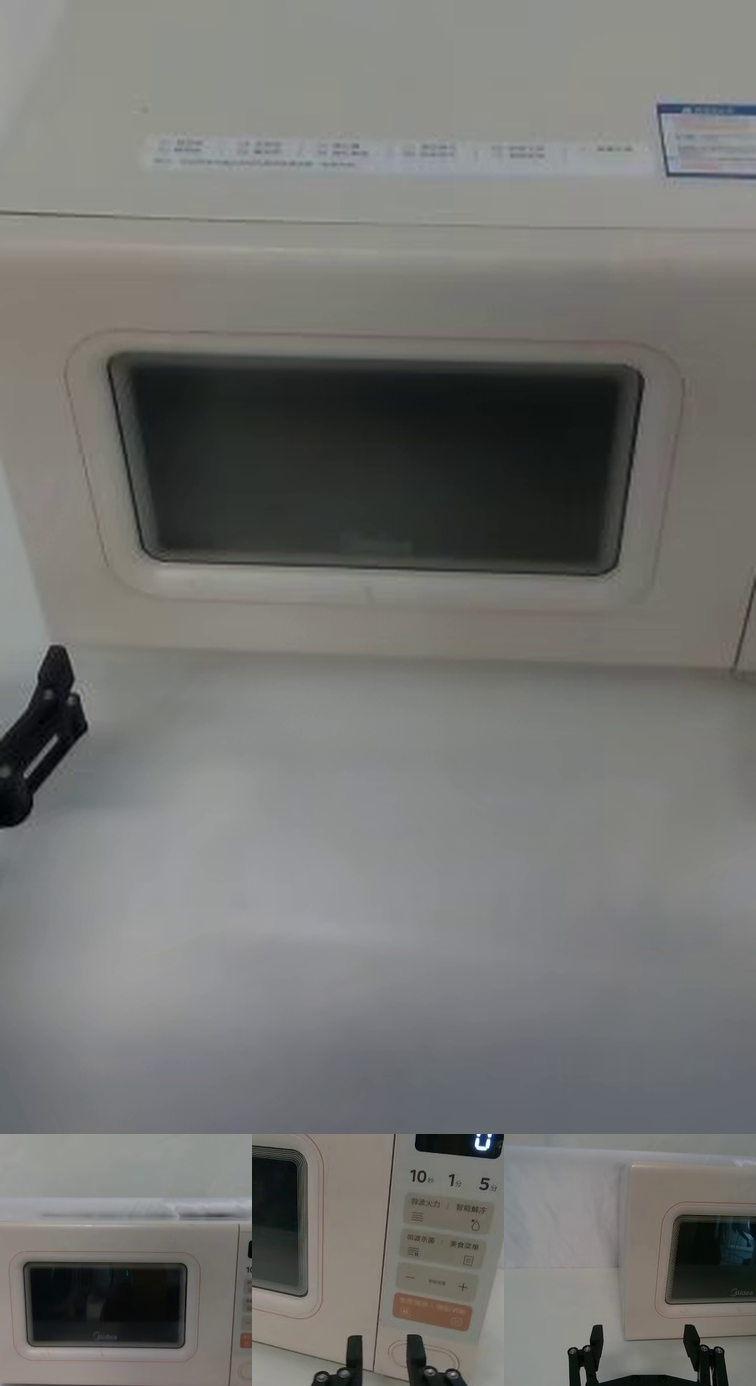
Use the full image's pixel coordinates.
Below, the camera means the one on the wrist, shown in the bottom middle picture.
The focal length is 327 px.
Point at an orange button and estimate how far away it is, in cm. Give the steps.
Location: (432, 1312)
Edge pixels: (393, 1304), (471, 1319)
Span in pixels = √((471 − 393)² + (1319 − 1304)²) = 79 px
True span ≈ 5.9 cm
Depth = focal length × true span ÷ span in pixels = 327 × 5.9 ÷ 79 = 24.4 cm
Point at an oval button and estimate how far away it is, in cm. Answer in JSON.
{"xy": [439, 1358], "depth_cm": 26.3}
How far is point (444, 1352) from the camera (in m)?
0.26
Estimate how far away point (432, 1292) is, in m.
0.24
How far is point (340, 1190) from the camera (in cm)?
23.5
